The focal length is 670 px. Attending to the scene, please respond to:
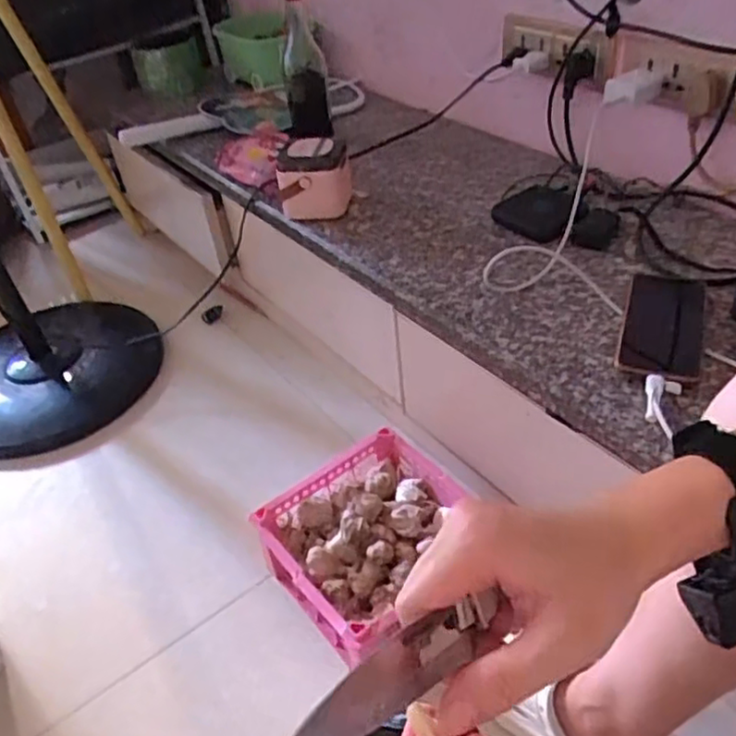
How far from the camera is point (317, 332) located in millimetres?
1115

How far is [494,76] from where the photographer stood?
3.355ft

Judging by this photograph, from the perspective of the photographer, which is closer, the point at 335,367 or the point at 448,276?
the point at 448,276

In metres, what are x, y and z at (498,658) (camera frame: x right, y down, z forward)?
(0.049, 0.108, 0.250)

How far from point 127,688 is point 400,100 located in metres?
1.10

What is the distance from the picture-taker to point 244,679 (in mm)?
804

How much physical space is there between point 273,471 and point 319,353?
25.8 centimetres

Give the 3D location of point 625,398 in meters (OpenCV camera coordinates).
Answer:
(0.240, 0.028, 0.624)

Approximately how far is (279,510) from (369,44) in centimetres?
97.8

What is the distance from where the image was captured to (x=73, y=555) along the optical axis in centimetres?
95.9

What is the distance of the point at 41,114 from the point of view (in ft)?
7.02

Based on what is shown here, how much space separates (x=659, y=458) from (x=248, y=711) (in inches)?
21.32

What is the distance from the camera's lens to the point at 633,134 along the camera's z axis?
88.1 centimetres

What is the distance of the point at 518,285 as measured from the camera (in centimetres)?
79.9

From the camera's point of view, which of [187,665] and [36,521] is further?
[36,521]

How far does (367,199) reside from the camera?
1005 millimetres

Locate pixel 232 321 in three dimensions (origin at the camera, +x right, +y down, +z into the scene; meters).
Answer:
(-0.274, -0.094, 1.361)

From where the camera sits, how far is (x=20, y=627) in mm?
864

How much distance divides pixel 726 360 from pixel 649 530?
1.461ft

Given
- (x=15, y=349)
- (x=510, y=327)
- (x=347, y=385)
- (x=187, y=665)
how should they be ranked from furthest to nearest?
(x=15, y=349) > (x=347, y=385) > (x=187, y=665) > (x=510, y=327)

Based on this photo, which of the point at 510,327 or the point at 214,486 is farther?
the point at 214,486

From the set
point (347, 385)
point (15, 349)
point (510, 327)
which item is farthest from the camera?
point (15, 349)

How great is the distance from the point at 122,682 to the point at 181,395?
504 mm
